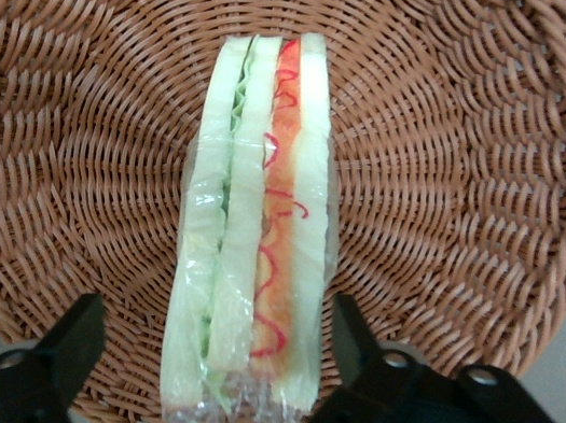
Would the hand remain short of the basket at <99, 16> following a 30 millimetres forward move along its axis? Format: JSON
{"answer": true}
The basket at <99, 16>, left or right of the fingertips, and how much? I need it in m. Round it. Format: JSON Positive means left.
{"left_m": 0.06}
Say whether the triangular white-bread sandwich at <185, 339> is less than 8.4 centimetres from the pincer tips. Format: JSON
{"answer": true}
